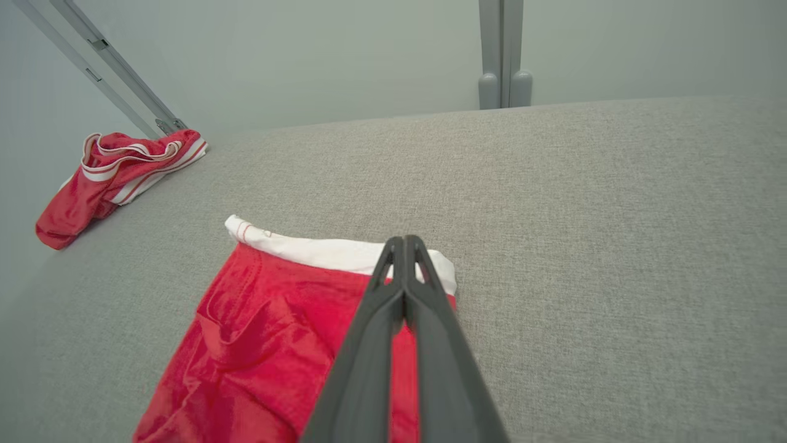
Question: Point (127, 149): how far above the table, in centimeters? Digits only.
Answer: 4.9

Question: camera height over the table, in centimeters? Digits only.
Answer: 20.2

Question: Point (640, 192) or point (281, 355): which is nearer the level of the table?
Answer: point (640, 192)

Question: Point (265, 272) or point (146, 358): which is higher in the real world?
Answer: point (265, 272)

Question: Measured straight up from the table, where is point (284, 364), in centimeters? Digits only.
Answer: 5.1

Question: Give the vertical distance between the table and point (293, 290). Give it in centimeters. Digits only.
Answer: 6.0

